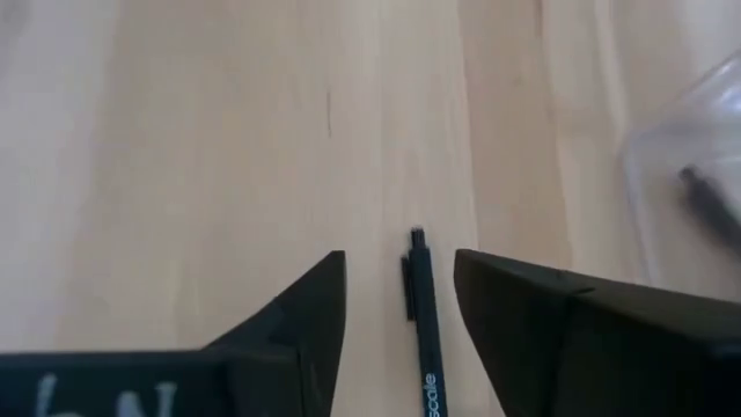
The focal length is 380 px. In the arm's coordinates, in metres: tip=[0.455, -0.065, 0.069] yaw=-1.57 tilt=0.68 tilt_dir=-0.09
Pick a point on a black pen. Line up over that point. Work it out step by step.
Black pen: pixel (423, 337)
Going straight down, the gripper lands at: (378, 297)
Offset right in the picture ≈ 0.020 m
Offset up in the picture ≈ -0.018 m
Picture right, in the arm's axes = (cos(yaw), sin(yaw)) = (cos(-1.57), sin(-1.57)) = (0.001, -1.000)
Picture up, in the arm's axes = (-sin(yaw), cos(yaw)) = (1.000, 0.001)
Move = offset right × picture right + offset up × picture up = 0.020 × (0.001, -1.000) + (-0.018) × (1.000, 0.001) = (-0.018, -0.020) m
Goal = tip + move = (0.455, -0.065) + (-0.018, -0.020) = (0.437, -0.085) m
Length of the move = √((-0.018)² + (-0.020)²) = 0.027 m
Lined up already (within 0.02 m)? 0.027 ≥ 0.02, so no
